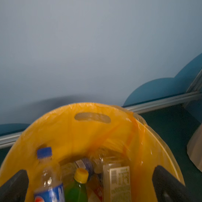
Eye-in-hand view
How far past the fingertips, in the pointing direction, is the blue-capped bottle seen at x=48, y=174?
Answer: 107 mm
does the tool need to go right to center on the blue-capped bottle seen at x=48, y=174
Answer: no
